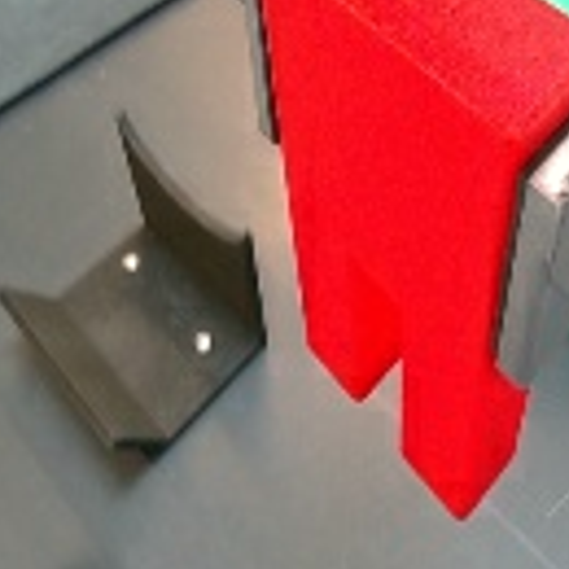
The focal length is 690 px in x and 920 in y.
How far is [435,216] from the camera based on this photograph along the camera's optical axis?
4.77 inches

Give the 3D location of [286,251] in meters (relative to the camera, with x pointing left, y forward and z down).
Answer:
(-0.003, 0.475, -0.016)

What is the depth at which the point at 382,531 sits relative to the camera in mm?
361

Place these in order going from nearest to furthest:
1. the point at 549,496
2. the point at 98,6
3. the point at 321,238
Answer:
the point at 321,238 → the point at 549,496 → the point at 98,6

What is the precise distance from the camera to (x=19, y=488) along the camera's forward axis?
0.40 metres

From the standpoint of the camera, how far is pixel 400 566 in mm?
349

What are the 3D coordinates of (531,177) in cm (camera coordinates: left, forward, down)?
(-3.7, 10.1, -1.2)

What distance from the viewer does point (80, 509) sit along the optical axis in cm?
39.1

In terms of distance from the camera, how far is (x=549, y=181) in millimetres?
99

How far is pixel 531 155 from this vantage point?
10.2 centimetres

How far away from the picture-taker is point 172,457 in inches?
15.77

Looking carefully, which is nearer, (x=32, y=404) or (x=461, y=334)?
(x=461, y=334)

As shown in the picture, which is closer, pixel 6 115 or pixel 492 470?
pixel 492 470

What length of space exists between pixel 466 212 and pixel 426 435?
6.2 cm

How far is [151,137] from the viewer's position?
551 mm

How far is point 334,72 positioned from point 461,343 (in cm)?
4.6

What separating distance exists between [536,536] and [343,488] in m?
0.11

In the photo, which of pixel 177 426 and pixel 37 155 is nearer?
pixel 177 426

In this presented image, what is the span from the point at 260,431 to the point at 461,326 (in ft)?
0.93

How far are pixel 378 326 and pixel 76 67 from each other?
0.49m

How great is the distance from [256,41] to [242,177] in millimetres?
370

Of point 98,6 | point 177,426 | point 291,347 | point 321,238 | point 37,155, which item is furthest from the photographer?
point 98,6

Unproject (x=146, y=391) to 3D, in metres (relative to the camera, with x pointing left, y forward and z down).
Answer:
(0.081, 0.418, 0.048)
